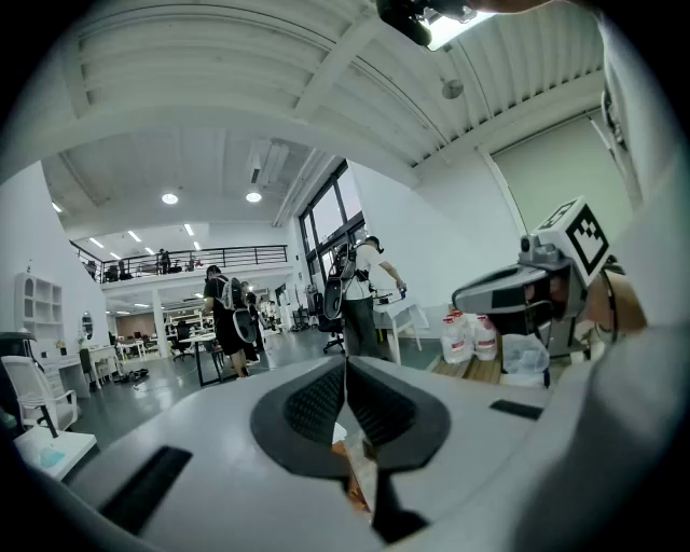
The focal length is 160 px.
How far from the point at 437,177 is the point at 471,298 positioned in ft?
9.186

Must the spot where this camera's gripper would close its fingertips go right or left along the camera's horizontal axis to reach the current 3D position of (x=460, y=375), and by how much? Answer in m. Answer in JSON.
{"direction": "right", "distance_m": 1.199}

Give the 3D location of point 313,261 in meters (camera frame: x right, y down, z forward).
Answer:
(-1.166, -0.532, 6.070)

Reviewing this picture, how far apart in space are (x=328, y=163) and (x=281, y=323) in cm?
624.3

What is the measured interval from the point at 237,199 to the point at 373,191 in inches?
230.21

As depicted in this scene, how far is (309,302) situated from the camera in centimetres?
559.1

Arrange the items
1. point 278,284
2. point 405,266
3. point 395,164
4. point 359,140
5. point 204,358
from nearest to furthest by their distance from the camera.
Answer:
point 359,140 → point 395,164 → point 405,266 → point 204,358 → point 278,284

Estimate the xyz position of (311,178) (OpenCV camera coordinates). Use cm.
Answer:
(-106.8, -314.9, 476.7)

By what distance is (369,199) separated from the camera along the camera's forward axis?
3.242 m

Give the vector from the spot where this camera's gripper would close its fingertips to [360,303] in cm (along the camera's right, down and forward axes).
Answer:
(17.3, 25.3, 164.4)

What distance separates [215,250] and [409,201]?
6.930m

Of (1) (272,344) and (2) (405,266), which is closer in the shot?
(2) (405,266)

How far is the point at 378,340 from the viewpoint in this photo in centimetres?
289.5

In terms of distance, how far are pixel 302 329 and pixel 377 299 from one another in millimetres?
4654

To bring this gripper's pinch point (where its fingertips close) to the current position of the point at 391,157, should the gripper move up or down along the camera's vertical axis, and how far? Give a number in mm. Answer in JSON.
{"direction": "up", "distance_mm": 1680}

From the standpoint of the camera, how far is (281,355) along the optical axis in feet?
10.333

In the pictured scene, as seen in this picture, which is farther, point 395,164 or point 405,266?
point 405,266

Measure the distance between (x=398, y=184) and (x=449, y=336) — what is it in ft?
8.469

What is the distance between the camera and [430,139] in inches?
67.54

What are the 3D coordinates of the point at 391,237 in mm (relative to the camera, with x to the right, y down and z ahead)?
(899, -712, 2953)

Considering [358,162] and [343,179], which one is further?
[343,179]

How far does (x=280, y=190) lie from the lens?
5743 millimetres

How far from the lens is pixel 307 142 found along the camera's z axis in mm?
1287

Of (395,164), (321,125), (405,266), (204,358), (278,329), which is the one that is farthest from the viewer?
(278,329)

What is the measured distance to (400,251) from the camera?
112.19 inches

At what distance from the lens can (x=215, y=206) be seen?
5286 millimetres

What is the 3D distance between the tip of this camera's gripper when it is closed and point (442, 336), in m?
2.126
